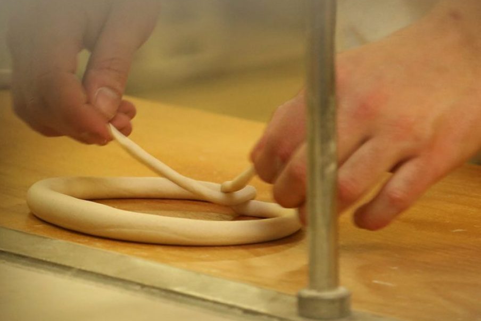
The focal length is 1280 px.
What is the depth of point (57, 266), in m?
0.669
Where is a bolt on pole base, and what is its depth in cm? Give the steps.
Position in the image: (324, 303)
Endpoints: (298, 304), (349, 303)
Apparent size = √((349 - 298)² + (304 - 303)²) = 51 px
Physical size ≈ 2.4 cm
Depth = focal length × physical size / apparent size = 1280 × 2.4 / 51 = 60.2 cm
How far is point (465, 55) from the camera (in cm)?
72.0
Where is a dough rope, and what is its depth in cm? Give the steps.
Position in the image: (158, 227)
Endpoints: (26, 194), (297, 218)
Apparent size = √((297 - 26)² + (218 - 194)²) = 272 px
Physical size ≈ 16.0 cm
Depth = focal length × physical size / apparent size = 1280 × 16.0 / 272 = 75.3 cm
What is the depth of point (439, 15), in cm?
74.1
